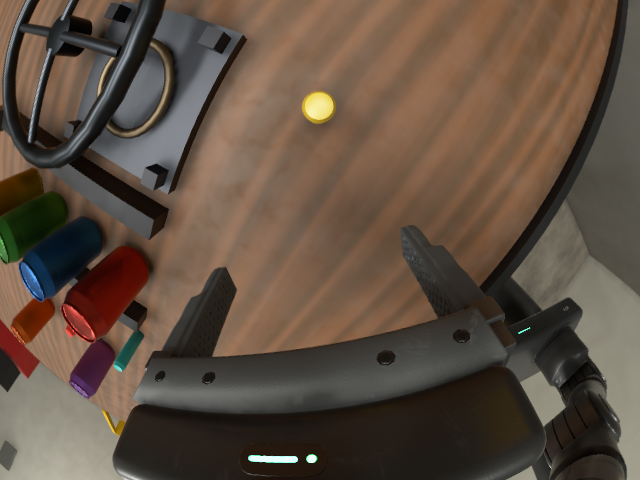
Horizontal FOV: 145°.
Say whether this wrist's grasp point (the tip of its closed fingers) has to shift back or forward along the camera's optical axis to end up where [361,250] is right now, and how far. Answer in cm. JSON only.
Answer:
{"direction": "forward", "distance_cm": 10.2}

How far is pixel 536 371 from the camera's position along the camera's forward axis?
52.7 cm

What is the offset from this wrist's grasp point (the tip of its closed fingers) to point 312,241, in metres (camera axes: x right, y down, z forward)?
(-0.003, -0.012, 0.097)

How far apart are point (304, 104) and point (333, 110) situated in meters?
0.017

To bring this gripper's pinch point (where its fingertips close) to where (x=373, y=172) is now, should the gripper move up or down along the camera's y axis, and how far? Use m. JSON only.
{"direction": "up", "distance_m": 0.075}

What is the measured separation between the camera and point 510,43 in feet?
0.501

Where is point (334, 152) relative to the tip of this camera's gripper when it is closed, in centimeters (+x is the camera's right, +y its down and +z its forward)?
(1.7, -9.0, 5.9)

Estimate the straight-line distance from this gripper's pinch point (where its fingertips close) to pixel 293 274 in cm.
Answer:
11.9

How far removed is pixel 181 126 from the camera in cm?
18.3

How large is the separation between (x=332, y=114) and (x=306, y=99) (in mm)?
17

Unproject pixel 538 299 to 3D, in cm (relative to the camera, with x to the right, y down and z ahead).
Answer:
(179.3, 48.8, 148.7)

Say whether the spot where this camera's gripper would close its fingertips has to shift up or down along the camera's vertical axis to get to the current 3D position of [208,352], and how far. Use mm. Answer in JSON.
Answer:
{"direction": "down", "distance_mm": 43}

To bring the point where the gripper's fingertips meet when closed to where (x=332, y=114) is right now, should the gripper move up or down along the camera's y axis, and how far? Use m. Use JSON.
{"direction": "up", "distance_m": 0.085}

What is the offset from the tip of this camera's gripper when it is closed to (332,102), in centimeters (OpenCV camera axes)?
(1.1, -9.0, -2.7)

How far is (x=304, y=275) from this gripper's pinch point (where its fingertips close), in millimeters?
118

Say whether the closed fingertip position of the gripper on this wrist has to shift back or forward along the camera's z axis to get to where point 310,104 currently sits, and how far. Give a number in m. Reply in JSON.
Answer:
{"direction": "back", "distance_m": 0.027}

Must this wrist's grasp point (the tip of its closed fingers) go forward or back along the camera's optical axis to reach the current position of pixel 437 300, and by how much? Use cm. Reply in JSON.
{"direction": "back", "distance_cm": 5.5}

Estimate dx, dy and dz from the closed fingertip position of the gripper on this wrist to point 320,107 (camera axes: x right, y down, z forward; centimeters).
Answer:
(0.5, -8.7, -2.7)

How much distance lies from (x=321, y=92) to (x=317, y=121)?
0.017m

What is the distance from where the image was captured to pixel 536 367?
1.683ft
